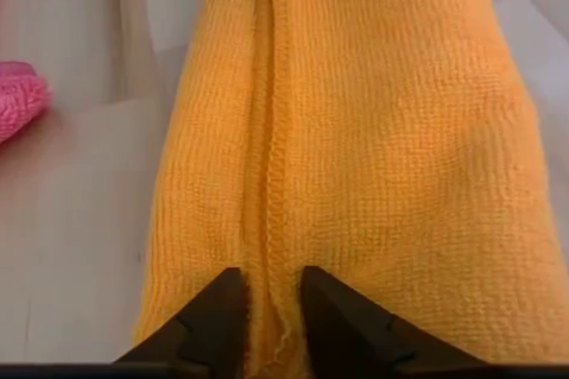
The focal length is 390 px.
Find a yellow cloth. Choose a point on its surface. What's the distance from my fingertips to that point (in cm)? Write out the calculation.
Where the fingertips would meet: pixel (280, 281), depth ~ 10.9 cm
Yellow cloth: pixel (353, 165), depth ~ 11.4 cm
Ahead = object depth - fingertip depth = 11.4 - 10.9 = 0.5 cm
Right of the fingertips ~ 2.2 cm
Down from the fingertips ~ -3.3 cm
Distance = sqrt(ahead**2 + right**2 + down**2) = sqrt(0.5**2 + 2.2**2 + (-3.3)**2) = 4.0 cm
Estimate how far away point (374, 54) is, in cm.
12.9
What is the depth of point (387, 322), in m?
0.072
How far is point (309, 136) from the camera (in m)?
0.123
